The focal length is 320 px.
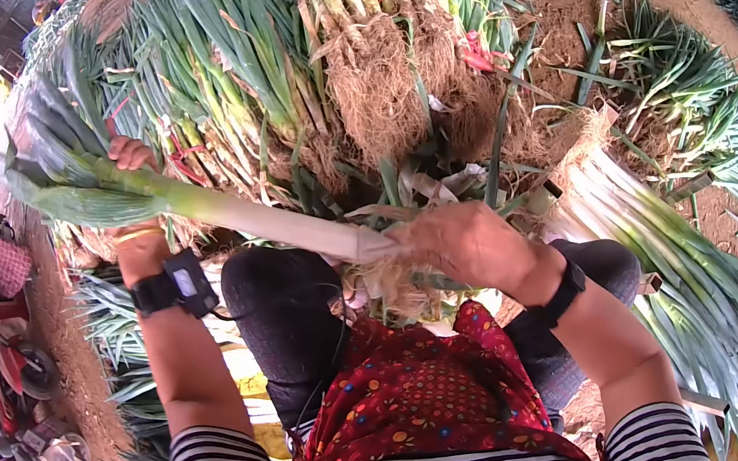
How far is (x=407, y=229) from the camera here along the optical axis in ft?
0.926

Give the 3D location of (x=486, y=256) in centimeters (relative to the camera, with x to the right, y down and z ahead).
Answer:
(9.8, 2.3, 25.9)

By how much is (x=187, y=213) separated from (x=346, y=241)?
0.153 m

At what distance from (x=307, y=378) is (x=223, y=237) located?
0.613m

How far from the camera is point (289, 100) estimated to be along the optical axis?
74.3 centimetres

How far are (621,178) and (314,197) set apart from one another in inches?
30.50

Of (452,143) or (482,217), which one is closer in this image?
(482,217)

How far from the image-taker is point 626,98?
811mm

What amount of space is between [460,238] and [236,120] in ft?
2.340

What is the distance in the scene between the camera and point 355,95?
598 mm

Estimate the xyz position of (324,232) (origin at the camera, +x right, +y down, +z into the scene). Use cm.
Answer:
(-4.0, 0.2, 28.8)

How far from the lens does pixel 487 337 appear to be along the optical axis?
0.479m

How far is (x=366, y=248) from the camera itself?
288mm

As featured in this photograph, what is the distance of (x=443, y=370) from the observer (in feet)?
1.274

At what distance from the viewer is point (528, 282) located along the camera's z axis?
26.7cm

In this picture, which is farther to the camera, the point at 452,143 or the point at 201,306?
the point at 452,143

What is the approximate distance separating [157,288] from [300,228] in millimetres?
164

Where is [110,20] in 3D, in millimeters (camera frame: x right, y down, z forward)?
(-2382, -1837, 1746)

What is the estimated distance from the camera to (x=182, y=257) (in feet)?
0.915

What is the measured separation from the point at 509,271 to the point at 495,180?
484 millimetres
